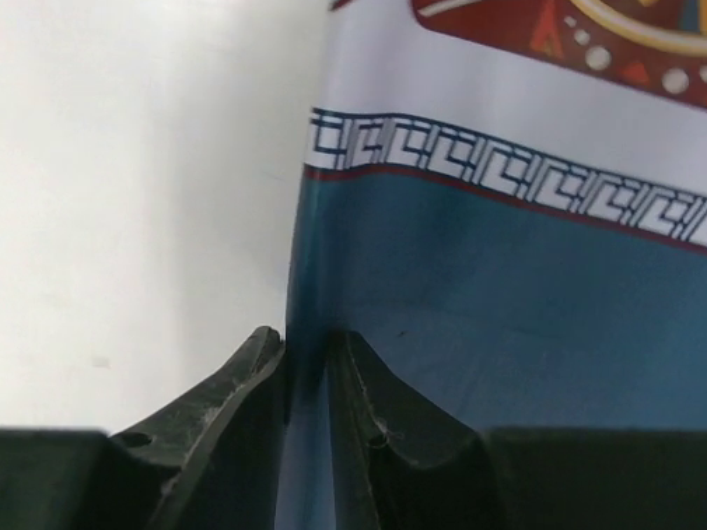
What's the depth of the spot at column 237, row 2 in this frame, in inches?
4.8 inches
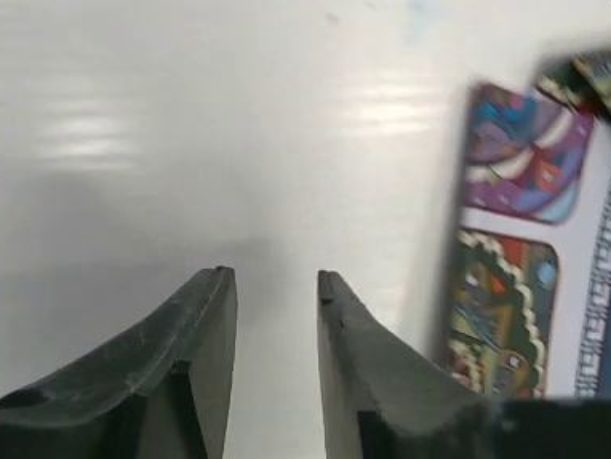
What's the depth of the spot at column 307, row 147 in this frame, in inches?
6.9 inches
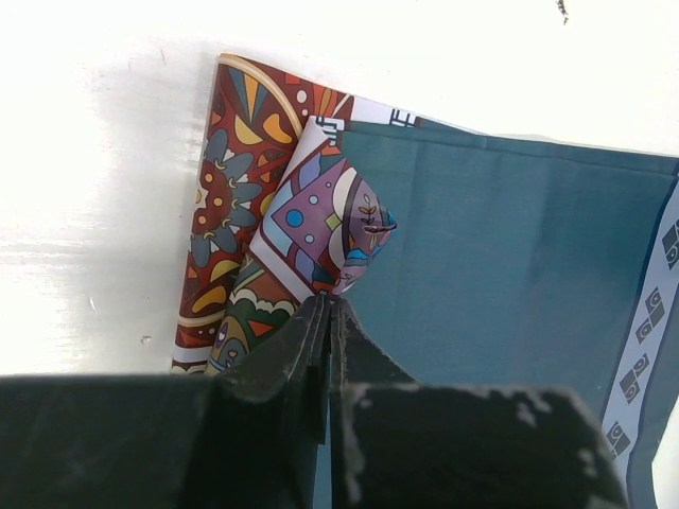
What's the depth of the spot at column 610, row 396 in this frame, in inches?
10.9 inches
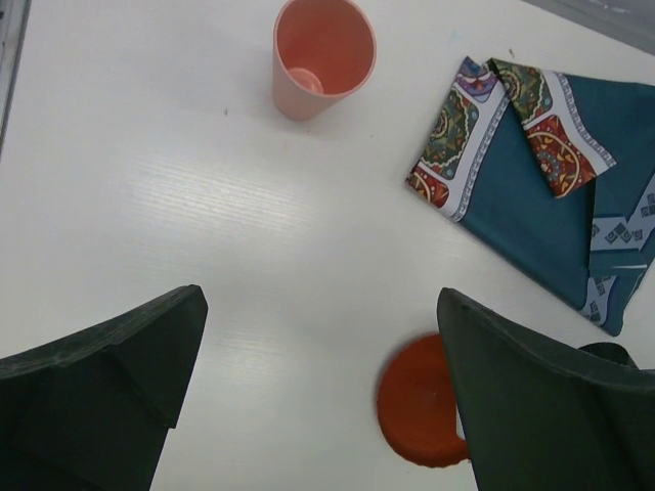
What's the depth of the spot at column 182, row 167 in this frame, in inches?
16.6 inches
